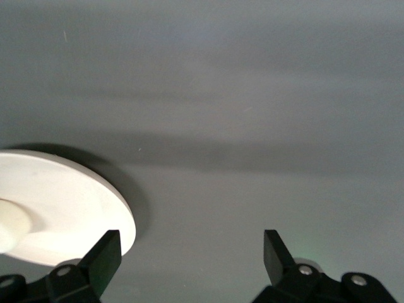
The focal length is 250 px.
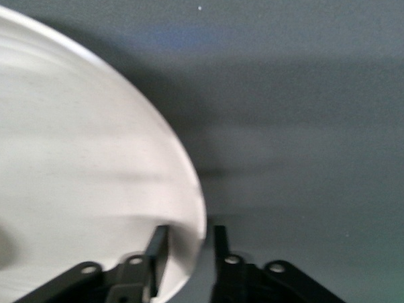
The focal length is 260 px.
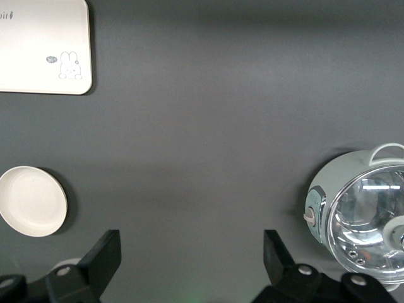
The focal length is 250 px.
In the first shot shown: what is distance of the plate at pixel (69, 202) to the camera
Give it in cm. It's roughly 28.4 cm from the lens.
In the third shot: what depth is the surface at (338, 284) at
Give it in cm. Roughly 10.0 cm from the viewpoint.
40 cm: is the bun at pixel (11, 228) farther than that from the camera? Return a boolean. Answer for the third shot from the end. false
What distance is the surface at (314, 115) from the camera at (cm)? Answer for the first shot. Close to 22.1 cm.
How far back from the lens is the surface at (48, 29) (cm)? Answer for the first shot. Estimated at 17.8 cm.
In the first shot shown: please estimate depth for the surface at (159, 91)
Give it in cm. Maybe 20.8 cm.
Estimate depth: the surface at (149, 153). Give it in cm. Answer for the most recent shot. Estimated at 60.7 cm.
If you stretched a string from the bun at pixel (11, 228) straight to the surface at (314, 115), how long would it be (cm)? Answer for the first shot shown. About 36.9 cm, straight-line.
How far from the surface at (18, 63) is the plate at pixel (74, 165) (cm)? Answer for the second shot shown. About 5.1 cm.
